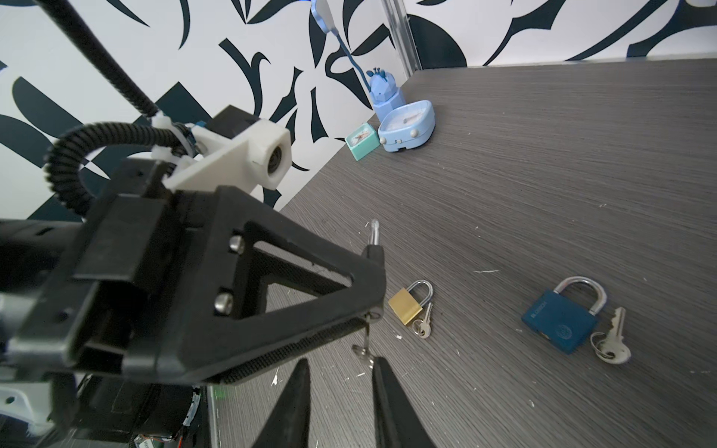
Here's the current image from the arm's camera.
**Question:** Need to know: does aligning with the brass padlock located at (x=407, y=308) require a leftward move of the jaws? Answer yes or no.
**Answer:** No.

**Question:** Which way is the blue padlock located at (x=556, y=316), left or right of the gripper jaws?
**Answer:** The blue padlock located at (x=556, y=316)? right.

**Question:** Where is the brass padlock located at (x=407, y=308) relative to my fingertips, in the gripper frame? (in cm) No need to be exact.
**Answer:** Shift 8 centimeters right, 12 centimeters down and 15 centimeters forward.

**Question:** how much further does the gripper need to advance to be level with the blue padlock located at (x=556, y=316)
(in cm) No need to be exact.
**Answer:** 9 centimeters along the approach axis.

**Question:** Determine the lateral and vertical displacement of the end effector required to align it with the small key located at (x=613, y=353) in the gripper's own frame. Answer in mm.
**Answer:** To line the gripper up with the small key located at (x=613, y=353) in its own frame, it should move 204 millimeters right and 76 millimeters down.

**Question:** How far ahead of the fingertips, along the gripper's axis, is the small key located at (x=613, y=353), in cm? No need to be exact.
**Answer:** About 6 centimeters, forward only.

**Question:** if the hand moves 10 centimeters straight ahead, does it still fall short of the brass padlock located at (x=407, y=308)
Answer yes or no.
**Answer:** Yes.

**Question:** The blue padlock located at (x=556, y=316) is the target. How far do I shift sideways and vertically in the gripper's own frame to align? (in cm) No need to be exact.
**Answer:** The in-plane displacement from the gripper axis to the blue padlock located at (x=556, y=316) amounts to 18 centimeters right and 7 centimeters down.

